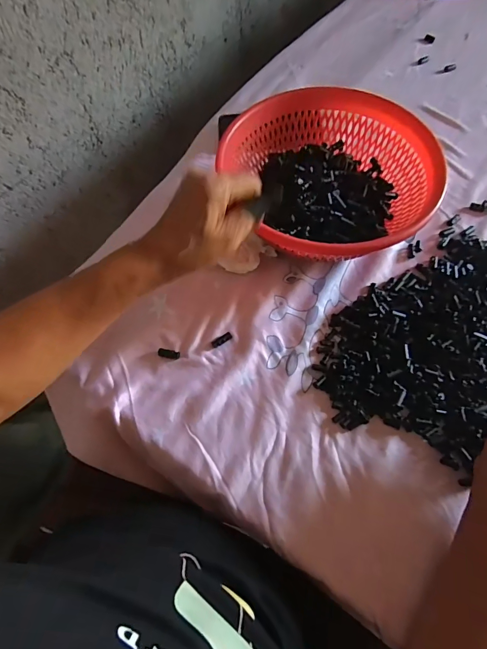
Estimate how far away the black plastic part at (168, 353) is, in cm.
43.9
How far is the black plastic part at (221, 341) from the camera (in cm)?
44.3
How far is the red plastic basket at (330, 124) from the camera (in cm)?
47.7
